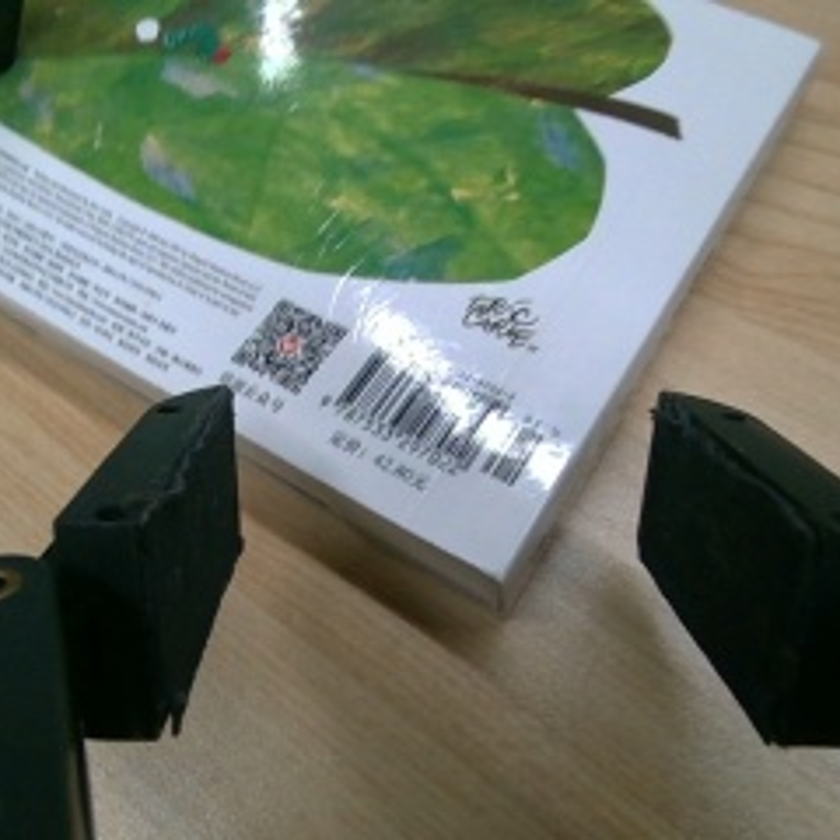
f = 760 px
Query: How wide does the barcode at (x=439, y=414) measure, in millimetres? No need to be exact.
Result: 14
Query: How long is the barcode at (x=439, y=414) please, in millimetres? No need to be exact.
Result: 30
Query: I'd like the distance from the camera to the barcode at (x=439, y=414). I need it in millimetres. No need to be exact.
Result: 117
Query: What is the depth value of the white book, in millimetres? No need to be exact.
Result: 139
